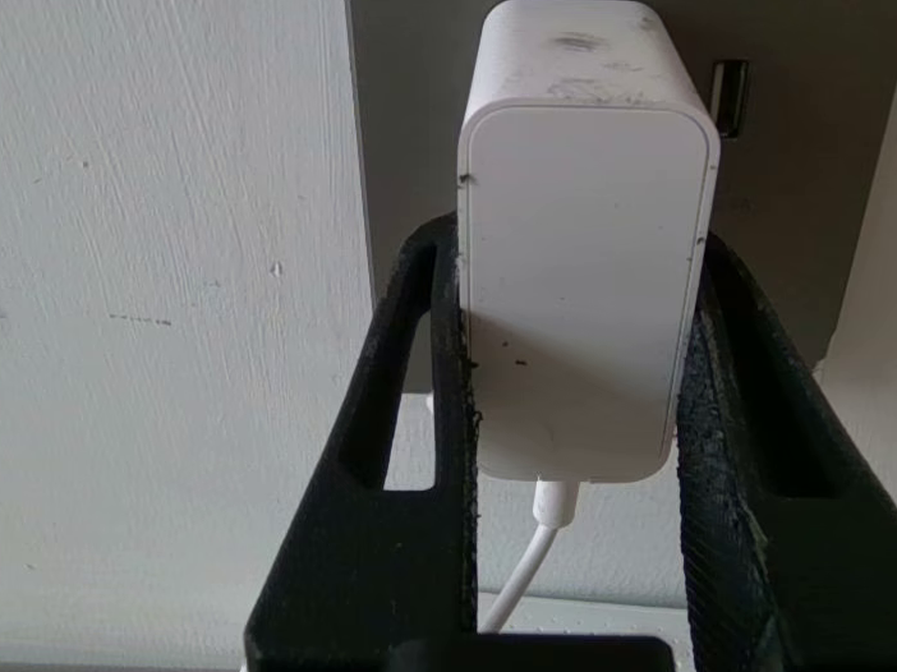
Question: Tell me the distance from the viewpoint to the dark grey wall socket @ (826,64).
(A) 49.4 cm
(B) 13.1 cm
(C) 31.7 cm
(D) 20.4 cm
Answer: B

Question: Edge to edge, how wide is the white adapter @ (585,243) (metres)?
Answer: 0.030 m.

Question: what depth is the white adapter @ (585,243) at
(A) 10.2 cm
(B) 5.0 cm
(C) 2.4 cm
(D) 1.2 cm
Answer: A

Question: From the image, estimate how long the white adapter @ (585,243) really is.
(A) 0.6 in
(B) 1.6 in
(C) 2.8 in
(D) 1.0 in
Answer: C

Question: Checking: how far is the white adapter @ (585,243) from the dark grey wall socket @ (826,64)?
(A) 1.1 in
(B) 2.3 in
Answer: B

